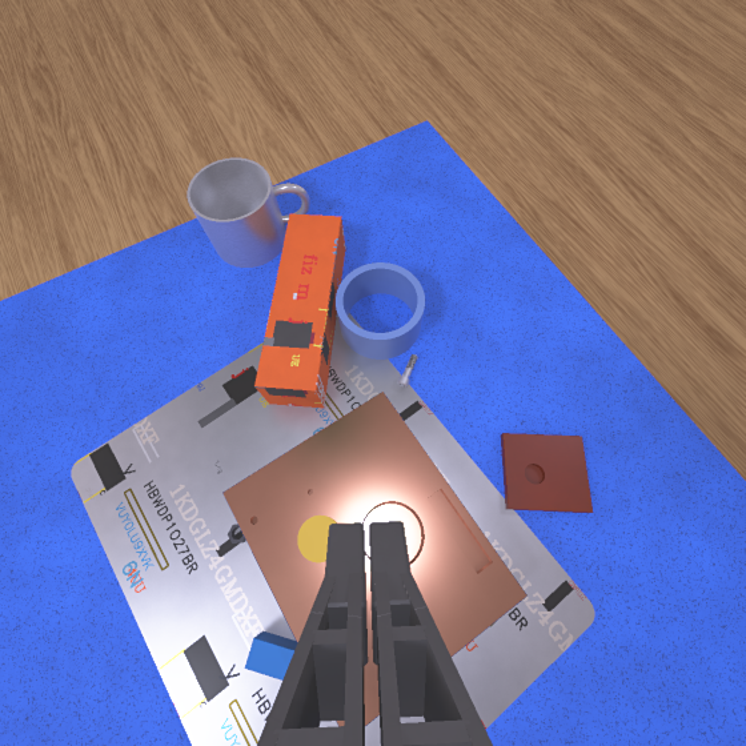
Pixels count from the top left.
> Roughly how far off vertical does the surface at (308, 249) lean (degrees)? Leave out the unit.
90
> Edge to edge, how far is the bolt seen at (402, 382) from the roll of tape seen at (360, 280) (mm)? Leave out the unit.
9
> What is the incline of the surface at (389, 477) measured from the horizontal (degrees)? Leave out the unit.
0
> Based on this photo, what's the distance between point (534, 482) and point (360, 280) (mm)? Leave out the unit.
268
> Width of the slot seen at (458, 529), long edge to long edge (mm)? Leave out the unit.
16
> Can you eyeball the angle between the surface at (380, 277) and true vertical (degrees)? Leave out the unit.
0
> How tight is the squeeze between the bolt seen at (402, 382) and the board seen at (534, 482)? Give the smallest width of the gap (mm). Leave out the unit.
104
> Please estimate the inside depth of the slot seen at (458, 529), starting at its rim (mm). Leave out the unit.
10
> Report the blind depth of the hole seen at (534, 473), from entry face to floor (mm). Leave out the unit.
6
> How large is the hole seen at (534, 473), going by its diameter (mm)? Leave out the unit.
19
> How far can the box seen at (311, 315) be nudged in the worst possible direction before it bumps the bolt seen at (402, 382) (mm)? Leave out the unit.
73
